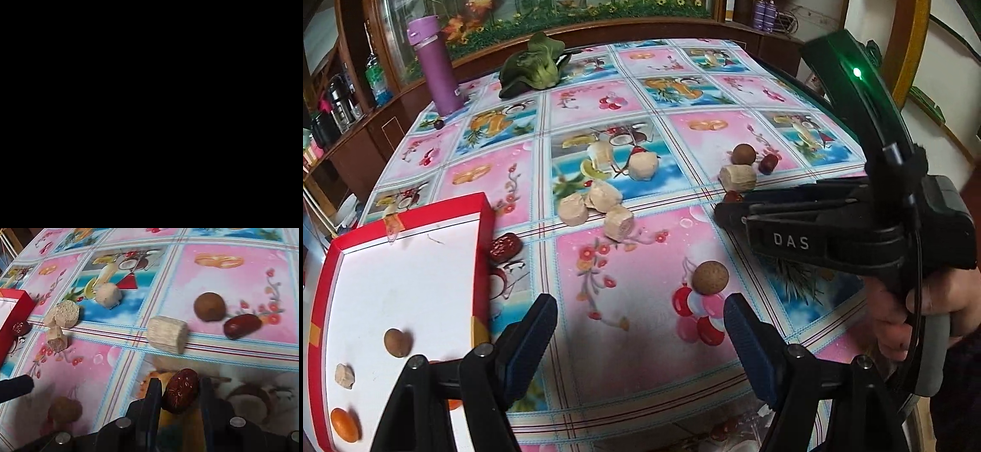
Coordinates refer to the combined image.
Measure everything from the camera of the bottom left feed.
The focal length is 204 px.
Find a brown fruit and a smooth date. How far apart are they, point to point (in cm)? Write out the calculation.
Brown fruit: pixel (210, 306), depth: about 15.6 cm
Smooth date: pixel (243, 326), depth: about 14.8 cm
Difference in the image plane: about 2.9 cm
Depth difference = 15.6 - 14.8 = 0.8 cm
Total distance = sqrt(difference in the image plane^2 + depth difference^2) = sqrt(2.9^2 + 0.8^2) = 3.0 cm
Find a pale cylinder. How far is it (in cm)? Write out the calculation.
Pixel: (168, 335)
Opposite edges: (163, 350), (171, 318)
Span in pixels = sqrt((171 - 163)^2 + (350 - 318)^2) = 33 px
Actual span: about 2.5 cm
Depth = focal length * actual span / span in pixels = 204 * 2.5 / 33 = 15.5 cm
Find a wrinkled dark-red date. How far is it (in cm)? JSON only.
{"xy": [181, 394], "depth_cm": 11.6}
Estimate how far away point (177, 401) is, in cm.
11.4
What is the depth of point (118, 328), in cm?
18.3
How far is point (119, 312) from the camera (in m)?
0.195
